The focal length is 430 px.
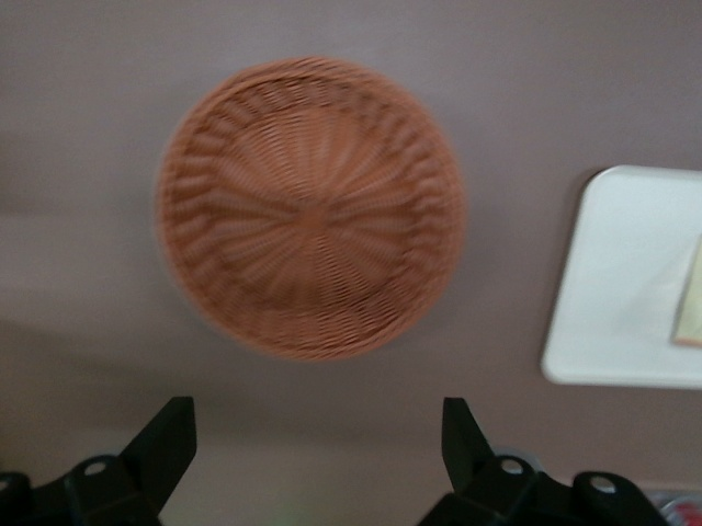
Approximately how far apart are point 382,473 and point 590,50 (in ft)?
1.824

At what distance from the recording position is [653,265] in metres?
0.497

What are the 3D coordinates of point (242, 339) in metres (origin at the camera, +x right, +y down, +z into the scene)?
(-0.116, 0.073, 0.443)

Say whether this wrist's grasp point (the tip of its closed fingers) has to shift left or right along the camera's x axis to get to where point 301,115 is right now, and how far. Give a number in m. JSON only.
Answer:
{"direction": "left", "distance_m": 0.040}

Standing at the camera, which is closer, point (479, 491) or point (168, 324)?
point (479, 491)

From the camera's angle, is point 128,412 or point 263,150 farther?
point 128,412

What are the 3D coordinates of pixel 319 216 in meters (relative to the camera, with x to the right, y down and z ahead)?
(-0.036, -0.056, 0.452)

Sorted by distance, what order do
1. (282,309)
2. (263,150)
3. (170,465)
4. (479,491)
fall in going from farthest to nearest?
(282,309), (263,150), (170,465), (479,491)

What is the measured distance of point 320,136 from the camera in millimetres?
426

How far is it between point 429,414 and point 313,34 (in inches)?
18.04

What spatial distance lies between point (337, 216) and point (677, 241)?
394 millimetres

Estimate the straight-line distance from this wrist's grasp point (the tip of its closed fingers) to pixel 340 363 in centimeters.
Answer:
36.0

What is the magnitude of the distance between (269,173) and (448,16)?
230 mm

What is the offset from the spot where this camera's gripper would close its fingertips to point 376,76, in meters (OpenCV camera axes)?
(0.032, -0.220, 0.206)

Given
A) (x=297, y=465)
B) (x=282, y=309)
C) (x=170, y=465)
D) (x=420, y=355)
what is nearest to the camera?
(x=170, y=465)

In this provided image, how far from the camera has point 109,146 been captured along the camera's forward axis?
0.426 m

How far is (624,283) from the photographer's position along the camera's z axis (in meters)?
0.502

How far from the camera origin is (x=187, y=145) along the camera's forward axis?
1.257ft

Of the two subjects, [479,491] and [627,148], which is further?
[627,148]

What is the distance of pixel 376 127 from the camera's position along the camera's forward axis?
0.419m

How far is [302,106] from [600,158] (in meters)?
0.321

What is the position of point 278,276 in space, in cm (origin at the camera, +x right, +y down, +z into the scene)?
(-8.4, 0.9, 46.9)

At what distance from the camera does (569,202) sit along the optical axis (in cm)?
46.9

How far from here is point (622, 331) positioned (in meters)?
0.523

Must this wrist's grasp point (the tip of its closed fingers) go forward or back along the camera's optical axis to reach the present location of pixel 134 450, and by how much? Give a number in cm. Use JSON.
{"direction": "back", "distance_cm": 4.9}

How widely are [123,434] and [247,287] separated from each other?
266mm

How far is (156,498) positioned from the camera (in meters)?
0.121
